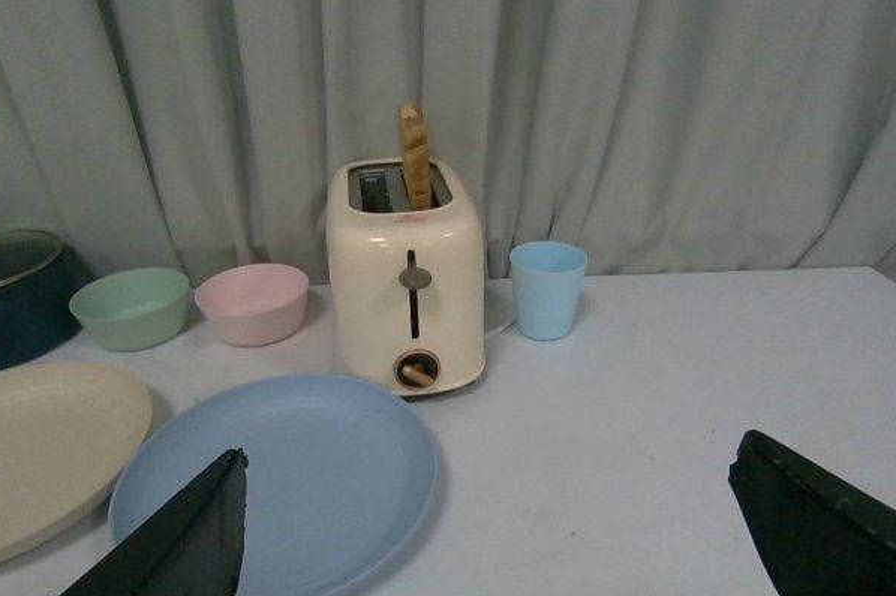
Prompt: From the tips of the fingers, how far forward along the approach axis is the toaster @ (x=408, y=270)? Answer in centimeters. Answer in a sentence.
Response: The toaster @ (x=408, y=270) lies ahead of the gripper tips, along the gripper axis, by 34 cm.

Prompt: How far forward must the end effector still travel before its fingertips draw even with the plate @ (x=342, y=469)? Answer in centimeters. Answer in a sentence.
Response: Along the tool axis, the plate @ (x=342, y=469) sits beyond the tool tip by 26 cm.

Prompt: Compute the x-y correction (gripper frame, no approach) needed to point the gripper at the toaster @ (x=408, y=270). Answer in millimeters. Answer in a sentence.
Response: The in-plane displacement from the gripper axis to the toaster @ (x=408, y=270) amounts to 16 mm to the left and 127 mm down.

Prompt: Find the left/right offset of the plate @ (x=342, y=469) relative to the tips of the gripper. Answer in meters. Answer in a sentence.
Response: The TCP must translate sideways to align with the plate @ (x=342, y=469), by 0.07 m to the left.

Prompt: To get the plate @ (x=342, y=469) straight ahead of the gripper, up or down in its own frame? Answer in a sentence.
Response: In the gripper's own frame, pointing straight at the plate @ (x=342, y=469) requires the gripper to move down.

